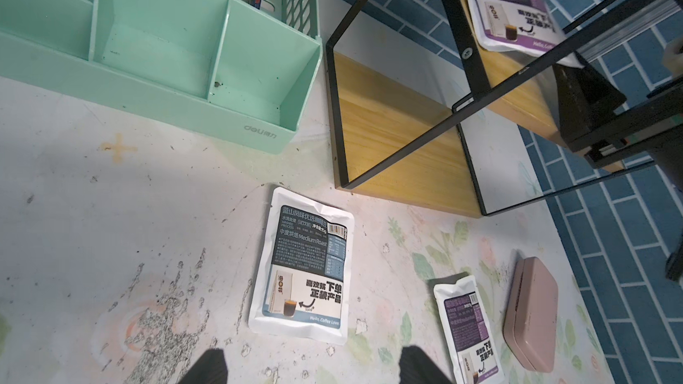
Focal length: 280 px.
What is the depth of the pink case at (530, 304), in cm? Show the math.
True size ~ 15.8 cm
Endpoints: (527, 369), (533, 257)
Size in pixels = sqrt((533 - 527)**2 + (369 - 257)**2) = 112 px
Distance from the camera = focal length * true size / size in pixels = 280 * 15.8 / 112 = 39.5 cm
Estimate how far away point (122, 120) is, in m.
0.229
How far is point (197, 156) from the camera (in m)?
0.251
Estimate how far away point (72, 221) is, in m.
0.192
